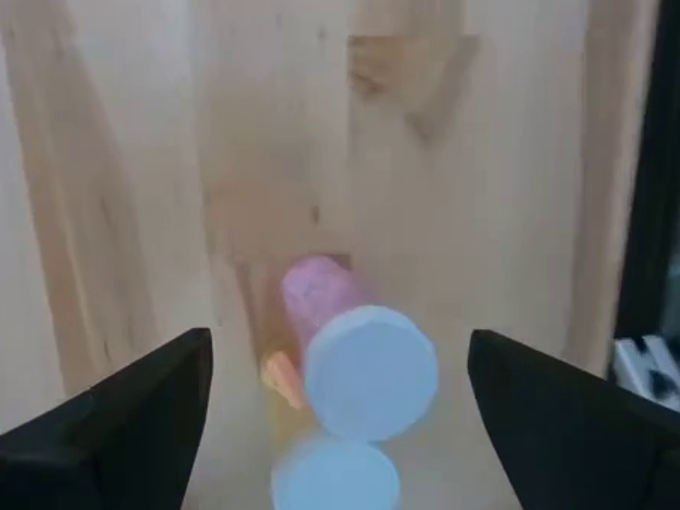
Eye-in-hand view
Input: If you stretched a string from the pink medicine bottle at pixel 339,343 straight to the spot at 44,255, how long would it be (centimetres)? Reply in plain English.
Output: I'd say 9.0 cm.
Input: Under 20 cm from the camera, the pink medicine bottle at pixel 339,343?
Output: yes
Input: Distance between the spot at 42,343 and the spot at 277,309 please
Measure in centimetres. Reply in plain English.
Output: roughly 6.8 cm
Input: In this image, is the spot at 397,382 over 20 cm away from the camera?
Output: no
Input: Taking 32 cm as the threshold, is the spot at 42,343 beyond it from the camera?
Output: no
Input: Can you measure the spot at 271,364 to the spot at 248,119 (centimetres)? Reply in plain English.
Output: My estimate is 7.0 cm.
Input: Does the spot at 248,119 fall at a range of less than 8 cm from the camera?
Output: no
